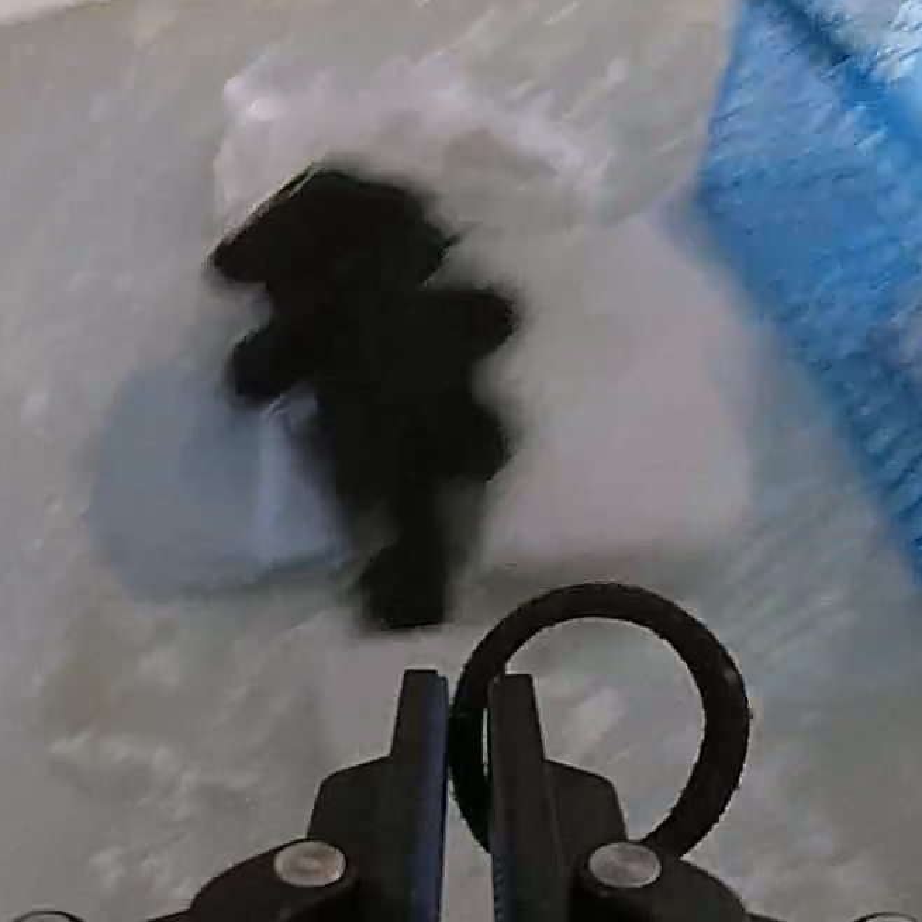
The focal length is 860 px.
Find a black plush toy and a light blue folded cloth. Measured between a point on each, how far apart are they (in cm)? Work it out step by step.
Black plush toy: at (380, 384), depth ≈ 25.0 cm
Light blue folded cloth: at (182, 496), depth ≈ 27.5 cm
Gap in the image plane ≈ 7.6 cm
Depth gap = 27.5 − 25.0 = 2.5 cm
Straight-line distance = √(gap in the image plane² + depth gap²) = √(7.6² + 2.5²) = 8.0 cm
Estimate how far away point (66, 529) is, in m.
0.27
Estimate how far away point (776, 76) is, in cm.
28.4
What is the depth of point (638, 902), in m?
0.07
